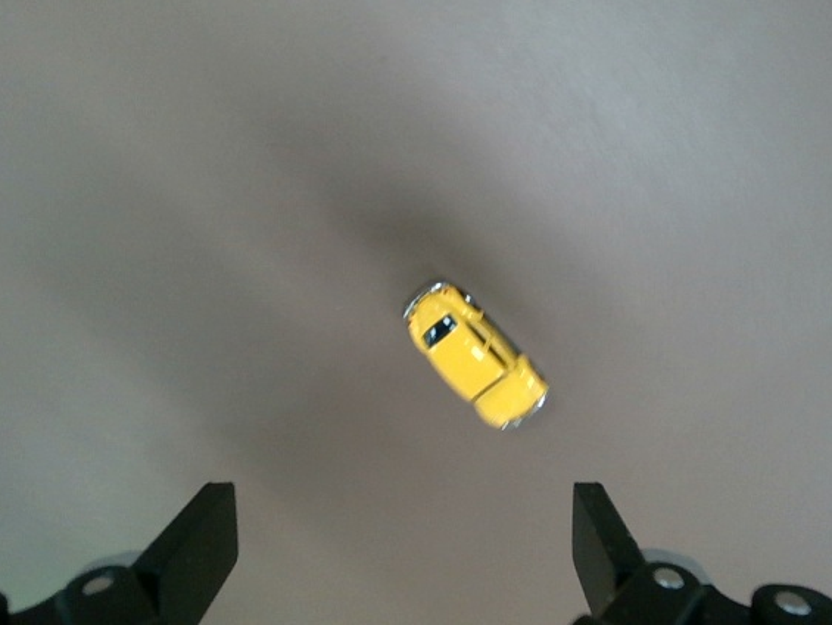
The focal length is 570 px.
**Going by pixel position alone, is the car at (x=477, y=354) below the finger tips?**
no

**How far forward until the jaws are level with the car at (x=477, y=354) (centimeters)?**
20.2 cm

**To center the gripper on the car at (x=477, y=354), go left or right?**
right

